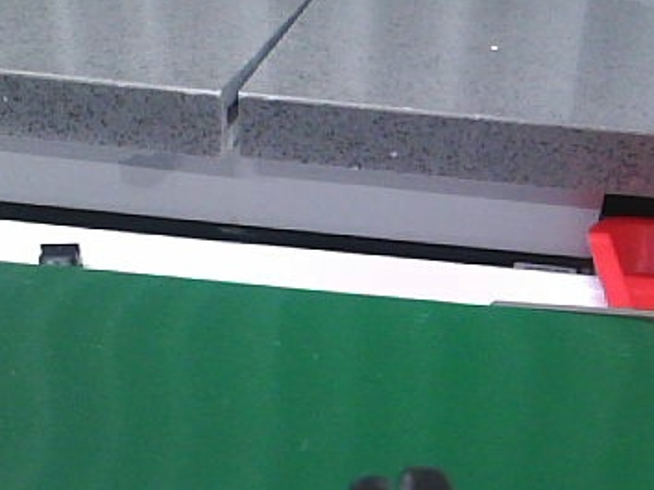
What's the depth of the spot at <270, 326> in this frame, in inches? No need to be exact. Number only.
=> 14
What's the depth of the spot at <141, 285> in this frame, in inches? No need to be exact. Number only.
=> 15
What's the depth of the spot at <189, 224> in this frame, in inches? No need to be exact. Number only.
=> 23
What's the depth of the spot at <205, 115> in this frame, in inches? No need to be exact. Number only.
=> 21
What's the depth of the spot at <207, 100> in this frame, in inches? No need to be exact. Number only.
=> 21
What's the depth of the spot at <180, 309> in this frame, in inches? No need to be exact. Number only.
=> 14
